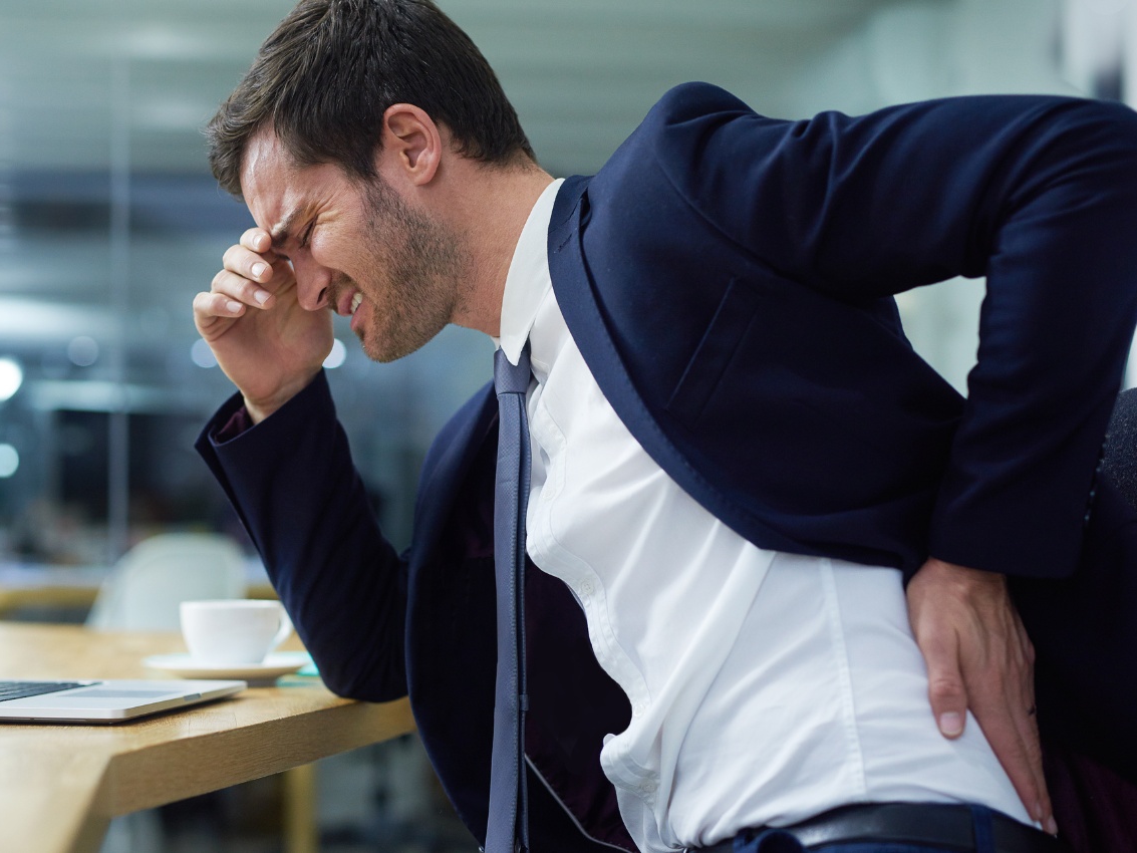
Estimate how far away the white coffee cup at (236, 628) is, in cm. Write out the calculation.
Opposite edges: (182, 632), (292, 628)
True span ≈ 11.5 cm
Span in pixels = sqrt((292 - 182)^2 + (632 - 628)^2) = 110 px
Focal length ≈ 1110 px
Depth = focal length * true span / span in pixels = 1110 * 11.5 / 110 = 116.0 cm
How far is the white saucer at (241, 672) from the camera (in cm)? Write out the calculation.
Opposite edges: (144, 665), (310, 662)
True span ≈ 17.2 cm
Span in pixels = sqrt((310 - 144)^2 + (665 - 662)^2) = 166 px
Depth = focal length * true span / span in pixels = 1110 * 17.2 / 166 = 115.0 cm
